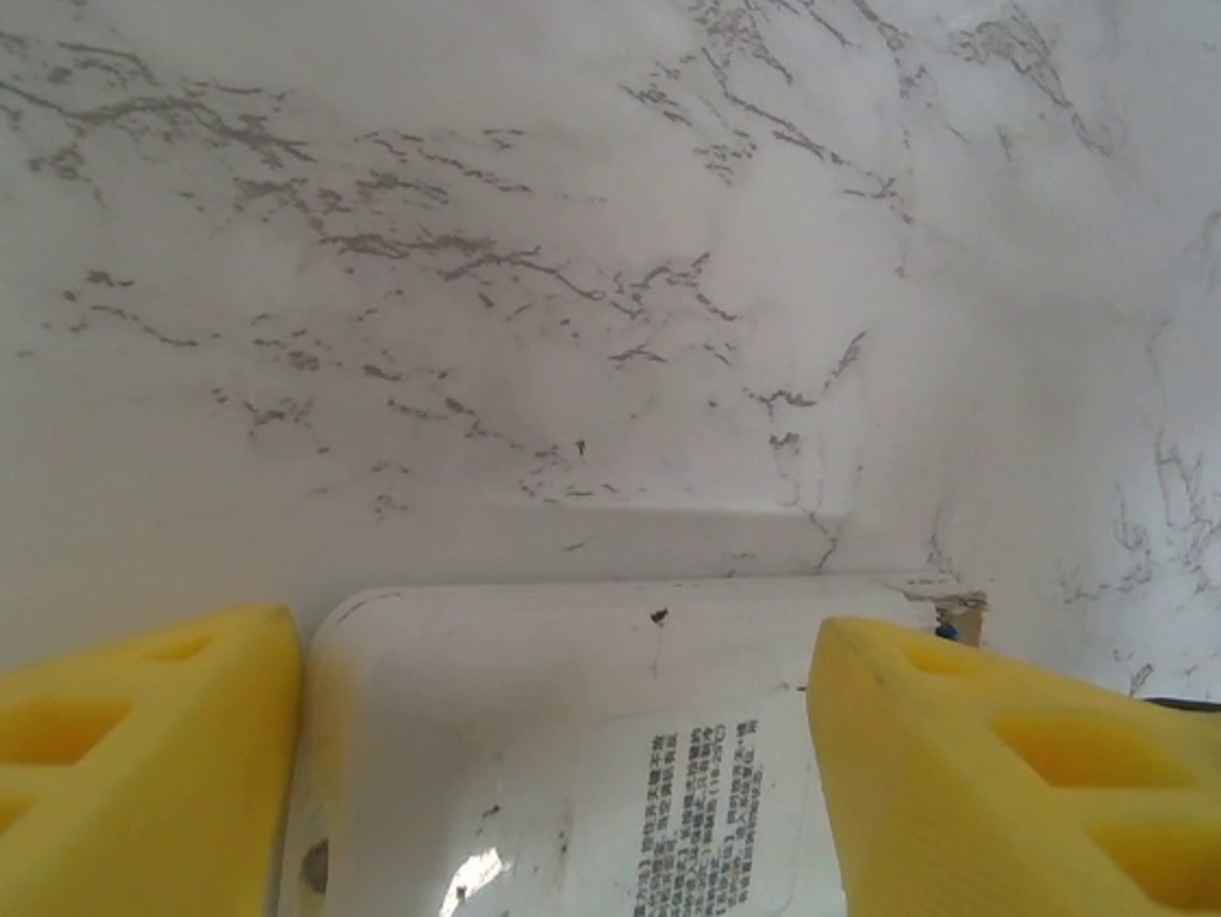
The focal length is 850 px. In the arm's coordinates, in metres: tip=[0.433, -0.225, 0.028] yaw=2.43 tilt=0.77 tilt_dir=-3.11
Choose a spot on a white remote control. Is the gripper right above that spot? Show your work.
White remote control: pixel (574, 744)
Spot straight below the gripper: (557, 656)
Error right in the picture ≈ 0.001 m
Error up in the picture ≈ -0.009 m
Picture right, in the arm's axes = (cos(yaw), sin(yaw)) = (cos(2.43), sin(2.43)) = (-0.757, 0.653)
Picture up, in the arm's axes = (-sin(yaw), cos(yaw)) = (-0.653, -0.757)
Move = error right * picture right + error up * picture up = 0.001 * (-0.757, 0.653) + (-0.009) * (-0.653, -0.757) = (0.005, 0.007) m
Target = tip + move = (0.433, -0.225) + (0.005, 0.007) = (0.438, -0.218) m
Distance to move = sqrt(0.005^2 + 0.007^2) = 0.009 m
Lined up (within 0.02 m)? 0.009 < 0.02, so yes
